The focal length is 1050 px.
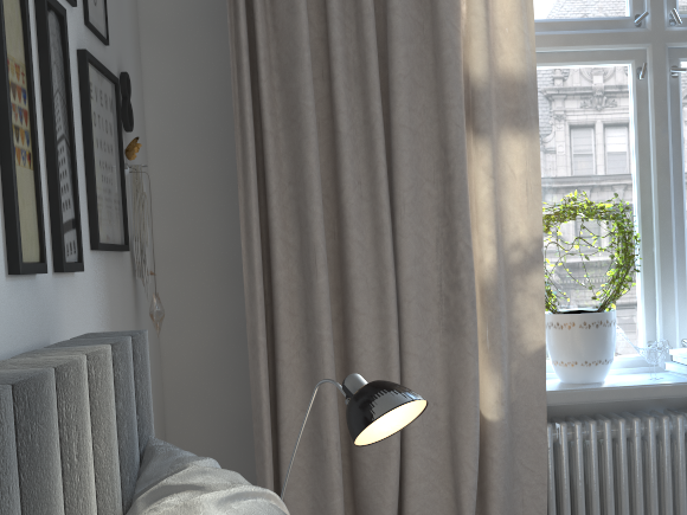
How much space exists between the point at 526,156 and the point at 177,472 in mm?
1580

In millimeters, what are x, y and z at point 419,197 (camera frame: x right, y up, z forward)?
(208, 163, 2855)

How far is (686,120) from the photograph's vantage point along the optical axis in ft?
10.6

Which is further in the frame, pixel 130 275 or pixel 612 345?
pixel 612 345

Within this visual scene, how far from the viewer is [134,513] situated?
5.03ft

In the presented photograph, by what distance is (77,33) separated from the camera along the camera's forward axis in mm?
2257

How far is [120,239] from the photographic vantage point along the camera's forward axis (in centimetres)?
253

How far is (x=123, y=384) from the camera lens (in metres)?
1.62

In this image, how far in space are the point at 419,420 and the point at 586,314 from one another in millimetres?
596

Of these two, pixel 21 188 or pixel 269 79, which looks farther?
pixel 269 79

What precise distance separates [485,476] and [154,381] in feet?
3.12

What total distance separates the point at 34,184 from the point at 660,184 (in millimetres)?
2041

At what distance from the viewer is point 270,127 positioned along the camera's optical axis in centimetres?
284

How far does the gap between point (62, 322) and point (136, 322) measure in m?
0.77

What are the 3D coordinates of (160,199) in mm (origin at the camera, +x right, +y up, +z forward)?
(-524, 165, 3080)

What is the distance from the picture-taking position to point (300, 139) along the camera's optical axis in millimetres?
2813

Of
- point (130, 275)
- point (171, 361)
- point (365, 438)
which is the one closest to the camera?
point (365, 438)

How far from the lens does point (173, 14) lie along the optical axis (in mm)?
3082

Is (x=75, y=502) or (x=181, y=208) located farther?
(x=181, y=208)

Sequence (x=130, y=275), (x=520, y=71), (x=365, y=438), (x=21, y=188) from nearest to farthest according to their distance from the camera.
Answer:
(x=21, y=188)
(x=365, y=438)
(x=130, y=275)
(x=520, y=71)

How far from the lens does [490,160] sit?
284 cm

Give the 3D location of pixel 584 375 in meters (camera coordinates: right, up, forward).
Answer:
(0.70, -0.35, 3.02)

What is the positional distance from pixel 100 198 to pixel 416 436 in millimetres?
1060
